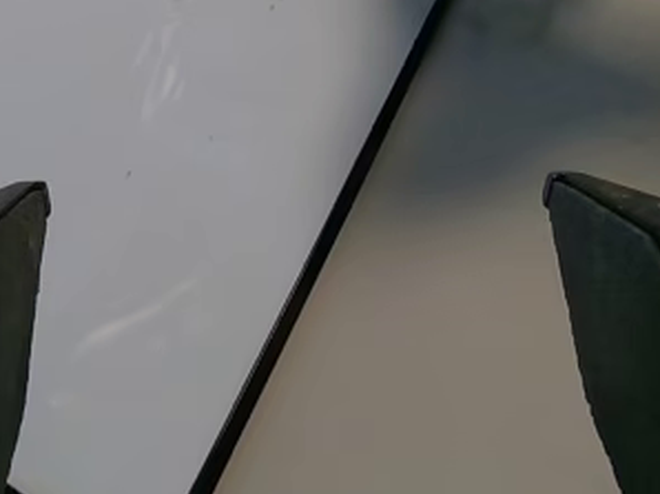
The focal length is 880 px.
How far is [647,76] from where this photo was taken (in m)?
0.294

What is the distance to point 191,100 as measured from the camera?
232 mm

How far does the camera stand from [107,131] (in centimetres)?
21.3

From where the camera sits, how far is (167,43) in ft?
0.765

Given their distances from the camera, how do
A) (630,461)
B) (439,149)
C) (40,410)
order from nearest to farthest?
(630,461), (40,410), (439,149)

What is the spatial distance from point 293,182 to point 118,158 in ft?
0.173

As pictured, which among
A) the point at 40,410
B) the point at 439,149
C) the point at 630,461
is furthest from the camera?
the point at 439,149

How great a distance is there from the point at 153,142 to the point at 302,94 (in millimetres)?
56

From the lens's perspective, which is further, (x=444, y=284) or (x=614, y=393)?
(x=444, y=284)

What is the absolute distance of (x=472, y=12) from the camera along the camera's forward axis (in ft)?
1.039

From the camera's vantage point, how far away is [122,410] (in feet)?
0.638

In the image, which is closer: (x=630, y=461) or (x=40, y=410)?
(x=630, y=461)

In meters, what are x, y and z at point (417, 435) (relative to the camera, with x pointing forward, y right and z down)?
(0.210, 0.020, 0.043)

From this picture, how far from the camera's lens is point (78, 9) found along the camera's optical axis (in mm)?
219

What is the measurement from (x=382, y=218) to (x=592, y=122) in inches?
3.05

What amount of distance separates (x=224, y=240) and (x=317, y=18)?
88mm

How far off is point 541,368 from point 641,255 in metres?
0.125

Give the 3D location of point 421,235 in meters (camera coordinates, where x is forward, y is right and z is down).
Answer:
(0.250, 0.025, -0.004)

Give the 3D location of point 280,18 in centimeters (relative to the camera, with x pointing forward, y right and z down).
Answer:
(26.2, -1.5, -6.9)

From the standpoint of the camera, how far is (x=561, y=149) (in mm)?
272

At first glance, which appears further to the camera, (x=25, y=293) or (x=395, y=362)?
(x=395, y=362)

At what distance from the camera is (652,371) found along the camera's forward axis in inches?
3.89

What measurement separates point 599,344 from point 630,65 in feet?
0.690
